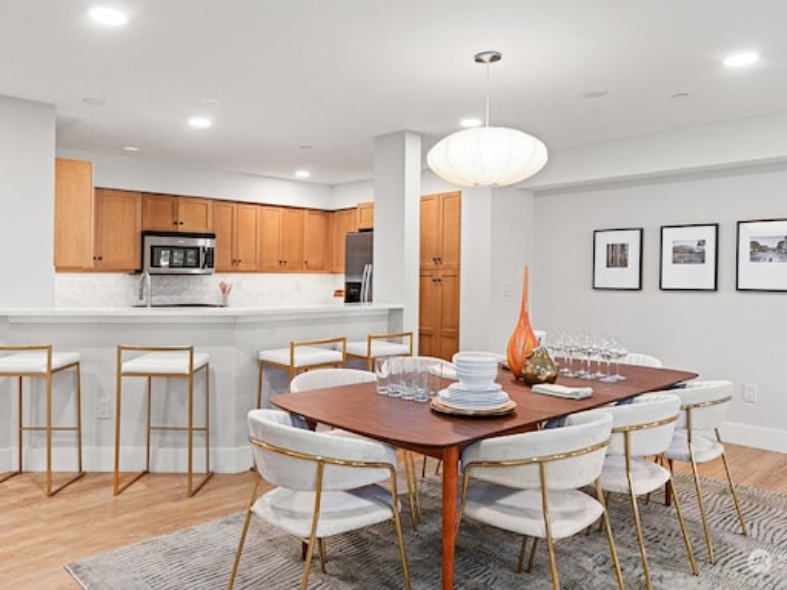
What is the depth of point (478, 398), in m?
2.518
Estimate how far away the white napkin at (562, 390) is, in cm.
286.9
